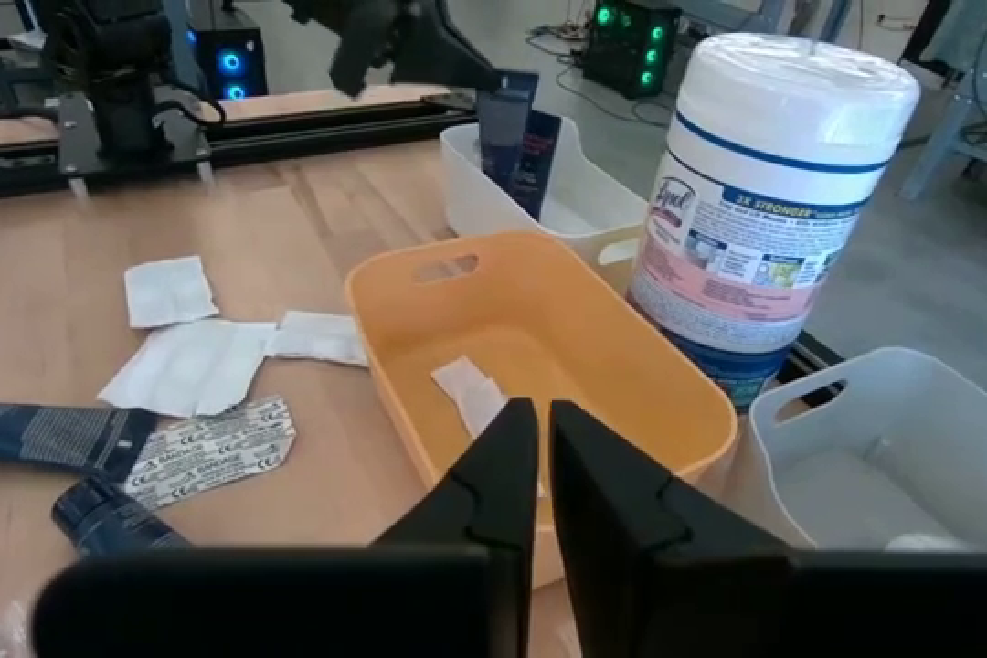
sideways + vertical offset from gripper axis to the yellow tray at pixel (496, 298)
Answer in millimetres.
To line the gripper up with the yellow tray at pixel (496, 298) in its own frame, it should move 8 millimeters left and 72 millimeters down.
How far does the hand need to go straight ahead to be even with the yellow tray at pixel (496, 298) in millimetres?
Around 295 millimeters forward.
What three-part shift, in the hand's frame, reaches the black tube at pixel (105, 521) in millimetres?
188 millimeters left, 124 millimeters down and 125 millimeters forward, gripper frame.
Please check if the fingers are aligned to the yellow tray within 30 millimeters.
Nope.
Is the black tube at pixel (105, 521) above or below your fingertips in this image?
The black tube at pixel (105, 521) appears below the fingertips in the image.
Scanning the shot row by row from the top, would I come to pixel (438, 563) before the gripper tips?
Nope.
